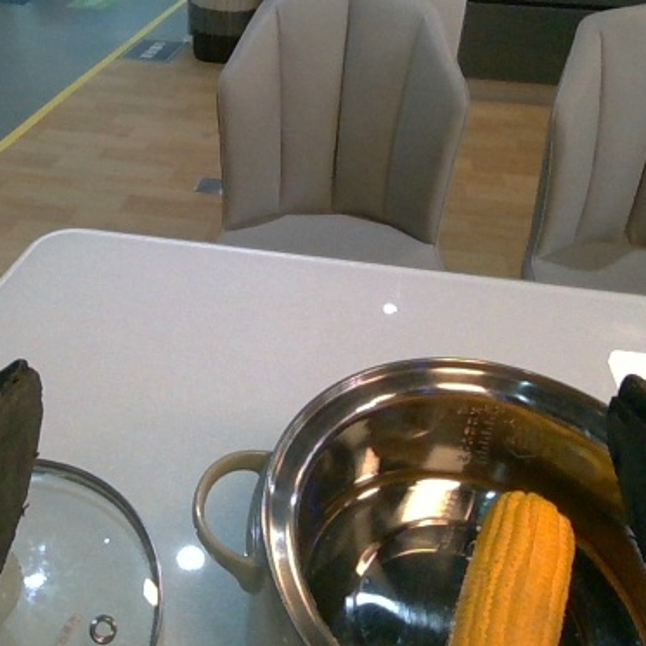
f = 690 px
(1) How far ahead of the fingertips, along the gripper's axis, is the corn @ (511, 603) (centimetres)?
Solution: 11.1 centimeters.
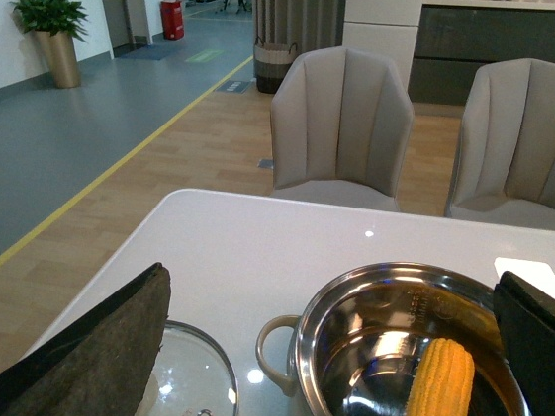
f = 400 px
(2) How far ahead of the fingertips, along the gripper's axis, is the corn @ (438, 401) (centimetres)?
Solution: 9.8 centimeters.
